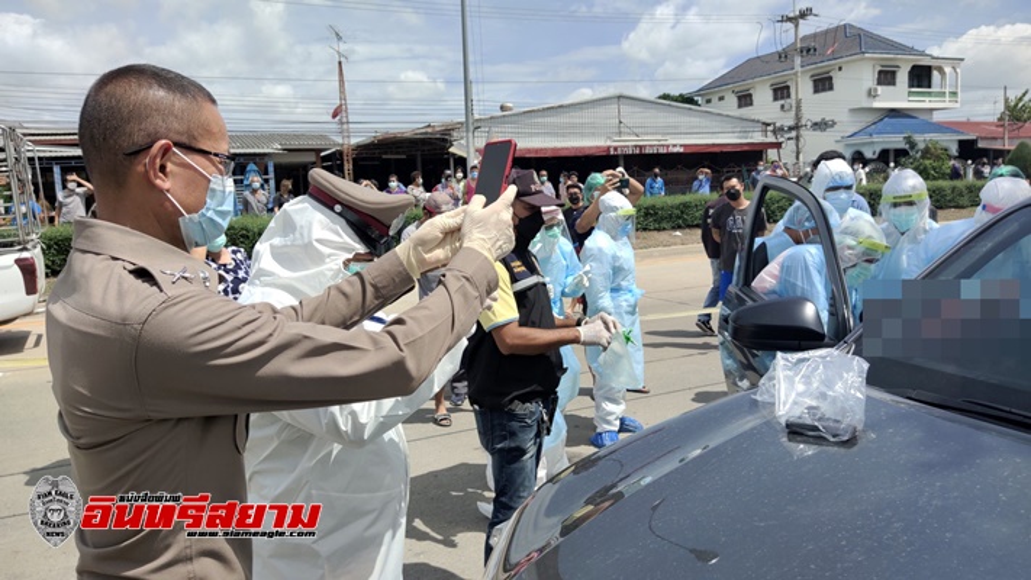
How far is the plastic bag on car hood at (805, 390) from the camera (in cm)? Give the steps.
Edge pixels: (754, 395), (866, 395)
True span ≈ 28.1 cm
Apparent span = 866 − 754 = 112 px
Focal length ≈ 730 px
Depth = focal length × true span ÷ apparent span = 730 × 28.1 ÷ 112 = 183.2 cm
